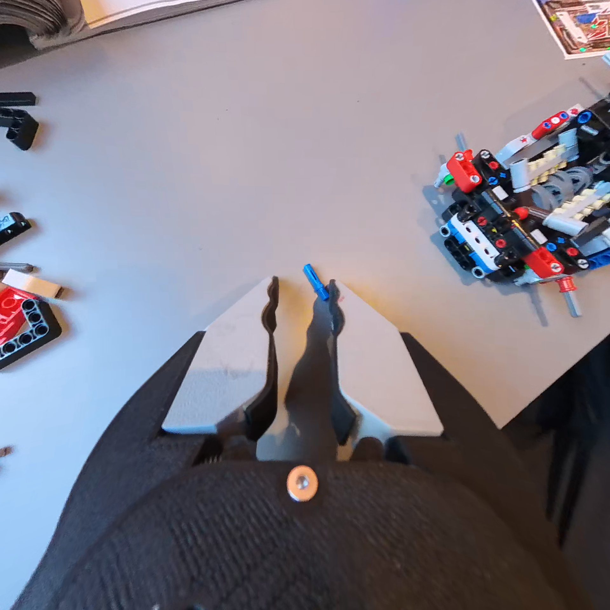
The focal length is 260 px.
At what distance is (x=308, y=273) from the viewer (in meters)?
0.153

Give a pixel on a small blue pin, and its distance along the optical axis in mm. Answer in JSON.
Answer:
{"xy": [315, 281], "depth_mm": 152}

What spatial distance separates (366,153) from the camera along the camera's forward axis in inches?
7.08

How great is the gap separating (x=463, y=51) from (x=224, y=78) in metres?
0.192

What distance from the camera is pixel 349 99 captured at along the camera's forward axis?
7.46 inches

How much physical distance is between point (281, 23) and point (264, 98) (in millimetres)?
75

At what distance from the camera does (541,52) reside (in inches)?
8.37

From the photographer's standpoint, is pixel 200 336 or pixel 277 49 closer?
pixel 200 336

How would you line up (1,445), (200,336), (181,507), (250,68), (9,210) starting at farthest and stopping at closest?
1. (250,68)
2. (9,210)
3. (1,445)
4. (200,336)
5. (181,507)

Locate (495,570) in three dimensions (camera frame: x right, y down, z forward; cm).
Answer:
(3.0, 4.2, 4.0)

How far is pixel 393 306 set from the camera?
0.156 m

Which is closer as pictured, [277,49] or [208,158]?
[208,158]

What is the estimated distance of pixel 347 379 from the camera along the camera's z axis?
76 mm

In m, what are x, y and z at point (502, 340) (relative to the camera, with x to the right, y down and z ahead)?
(0.120, 0.021, 0.155)

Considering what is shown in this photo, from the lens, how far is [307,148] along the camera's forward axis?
17.8 centimetres

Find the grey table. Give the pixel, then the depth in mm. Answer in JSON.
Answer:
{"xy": [231, 165], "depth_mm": 171}

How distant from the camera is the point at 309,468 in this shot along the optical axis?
53 mm

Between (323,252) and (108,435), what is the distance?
5.24 inches

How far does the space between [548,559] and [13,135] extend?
29.3cm
